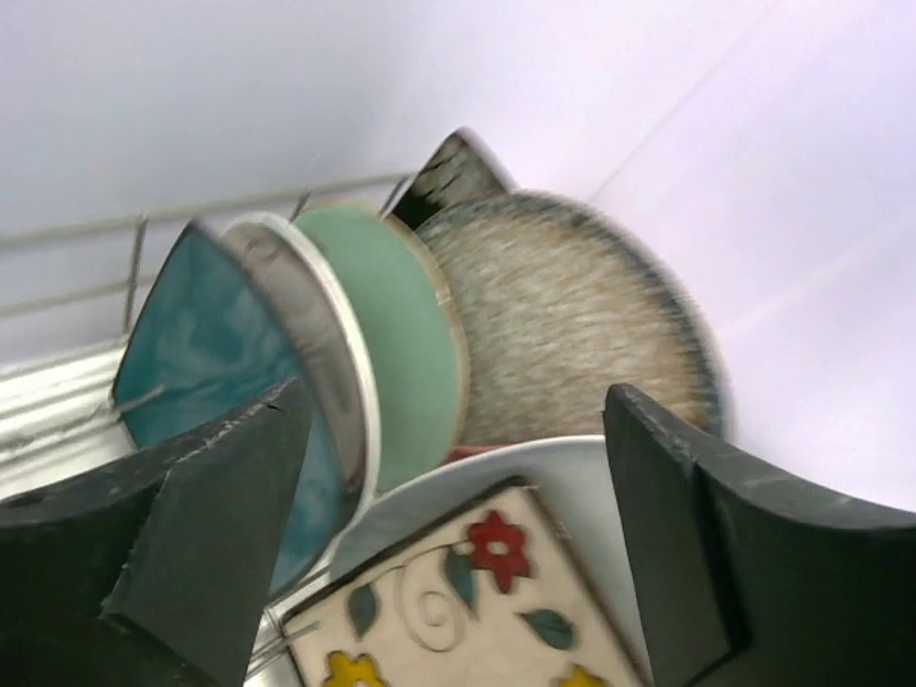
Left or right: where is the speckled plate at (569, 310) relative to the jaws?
Right
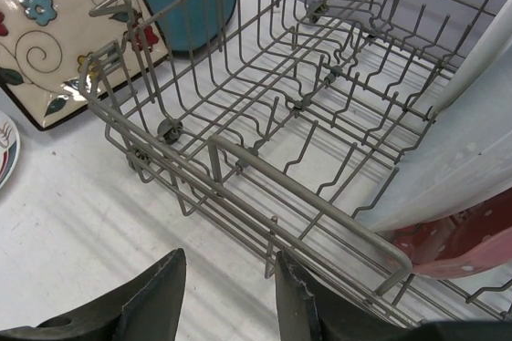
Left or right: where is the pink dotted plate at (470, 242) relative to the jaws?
Right
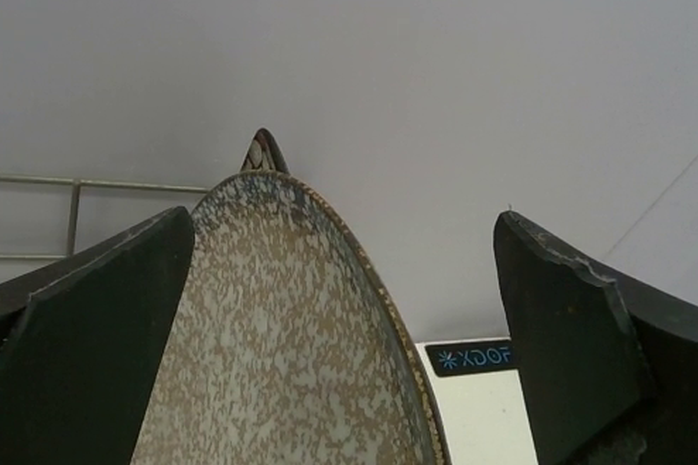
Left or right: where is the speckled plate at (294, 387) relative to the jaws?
Left
